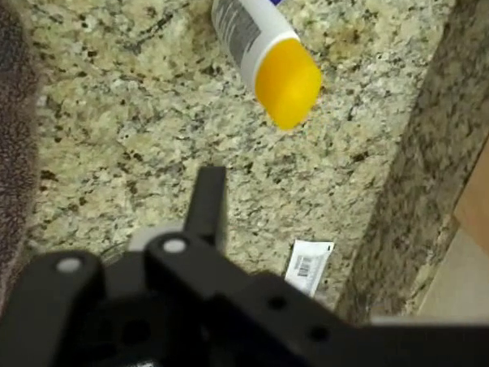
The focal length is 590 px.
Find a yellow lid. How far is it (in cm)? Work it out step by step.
Pixel: (289, 79)
Endpoints: (266, 56), (309, 110)
Apparent span = √((309 - 266)² + (110 - 56)²) = 69 px
Actual span ≈ 3.4 cm
Depth = focal length × actual span / apparent span = 590 × 3.4 / 69 = 29.1 cm
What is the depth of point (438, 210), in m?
0.449
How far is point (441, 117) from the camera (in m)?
0.446
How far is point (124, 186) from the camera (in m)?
0.419
